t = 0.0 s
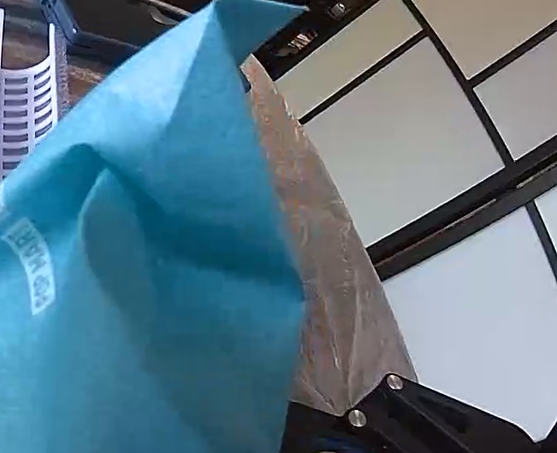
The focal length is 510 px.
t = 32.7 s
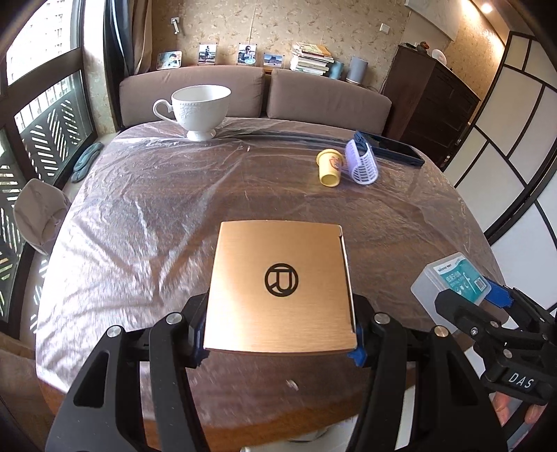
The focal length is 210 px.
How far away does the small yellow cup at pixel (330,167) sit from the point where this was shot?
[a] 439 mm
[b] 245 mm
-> b
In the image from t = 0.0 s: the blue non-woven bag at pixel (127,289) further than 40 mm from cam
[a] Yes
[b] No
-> a
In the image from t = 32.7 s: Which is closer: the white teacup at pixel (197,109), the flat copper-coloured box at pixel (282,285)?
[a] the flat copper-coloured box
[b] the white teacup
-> a
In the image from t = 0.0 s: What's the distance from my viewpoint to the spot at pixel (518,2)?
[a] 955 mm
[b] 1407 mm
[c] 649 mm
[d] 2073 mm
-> a
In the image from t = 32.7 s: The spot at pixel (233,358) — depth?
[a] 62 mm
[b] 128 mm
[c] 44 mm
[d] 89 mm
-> b
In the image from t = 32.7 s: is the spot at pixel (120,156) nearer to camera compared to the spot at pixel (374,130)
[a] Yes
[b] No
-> a
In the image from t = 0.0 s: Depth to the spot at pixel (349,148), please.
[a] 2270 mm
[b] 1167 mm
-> b
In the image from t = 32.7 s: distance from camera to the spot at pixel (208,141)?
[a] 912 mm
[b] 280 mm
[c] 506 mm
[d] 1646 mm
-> b
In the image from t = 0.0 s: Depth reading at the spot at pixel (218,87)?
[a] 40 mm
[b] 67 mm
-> b
